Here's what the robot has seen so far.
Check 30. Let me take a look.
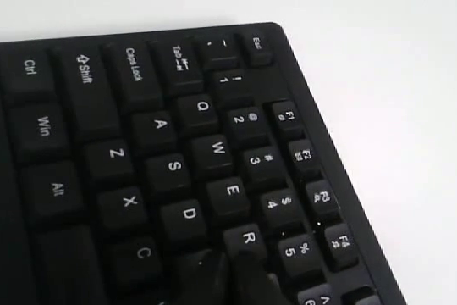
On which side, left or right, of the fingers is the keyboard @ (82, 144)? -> Left
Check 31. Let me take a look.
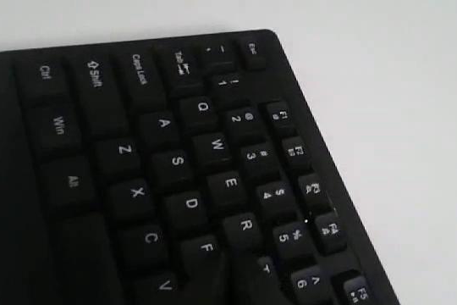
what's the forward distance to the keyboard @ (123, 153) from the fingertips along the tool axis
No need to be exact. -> Approximately 0.06m
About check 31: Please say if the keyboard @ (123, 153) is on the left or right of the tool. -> Left
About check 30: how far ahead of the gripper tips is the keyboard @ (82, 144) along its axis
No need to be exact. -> Approximately 0.04m
